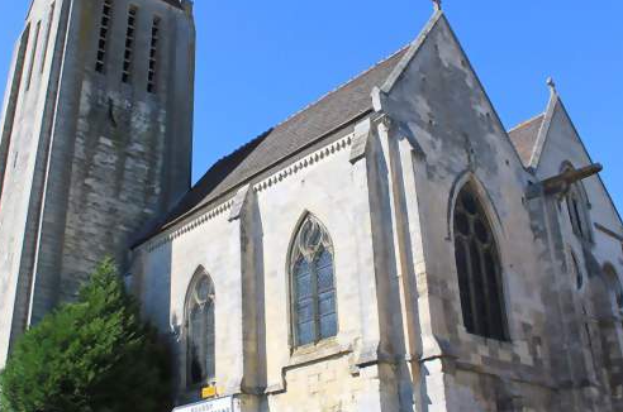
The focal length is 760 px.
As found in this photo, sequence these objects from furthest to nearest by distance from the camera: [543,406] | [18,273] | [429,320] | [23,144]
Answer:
1. [23,144]
2. [18,273]
3. [543,406]
4. [429,320]

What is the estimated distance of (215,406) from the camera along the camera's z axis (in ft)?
29.9

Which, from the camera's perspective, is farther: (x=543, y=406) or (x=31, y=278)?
(x=31, y=278)

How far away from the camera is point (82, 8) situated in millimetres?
25784

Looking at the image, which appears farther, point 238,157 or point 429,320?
point 238,157

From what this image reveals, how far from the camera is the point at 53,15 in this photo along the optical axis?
25940 millimetres

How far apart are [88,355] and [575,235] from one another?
1379 cm

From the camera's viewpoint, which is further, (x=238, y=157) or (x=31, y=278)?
(x=238, y=157)

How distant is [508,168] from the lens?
19.8 m

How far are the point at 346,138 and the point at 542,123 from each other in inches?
379

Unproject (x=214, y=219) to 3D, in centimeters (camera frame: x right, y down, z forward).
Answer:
(-259, 36, 2018)

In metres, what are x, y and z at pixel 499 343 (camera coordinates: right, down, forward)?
(4.01, 2.93, 16.51)

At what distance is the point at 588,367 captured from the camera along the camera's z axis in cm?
1749

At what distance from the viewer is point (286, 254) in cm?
1737

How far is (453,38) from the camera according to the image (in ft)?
65.0

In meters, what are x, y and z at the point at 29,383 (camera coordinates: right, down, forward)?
(-6.47, 4.09, 17.26)

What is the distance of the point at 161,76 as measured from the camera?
27184 mm

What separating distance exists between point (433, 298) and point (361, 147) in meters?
3.48

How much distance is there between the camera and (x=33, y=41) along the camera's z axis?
27428 millimetres

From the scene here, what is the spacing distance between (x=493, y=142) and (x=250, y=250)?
270 inches

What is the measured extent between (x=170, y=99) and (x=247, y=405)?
13.9 meters

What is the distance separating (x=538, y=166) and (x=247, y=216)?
8899 mm

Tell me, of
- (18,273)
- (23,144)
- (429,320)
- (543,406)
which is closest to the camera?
(429,320)
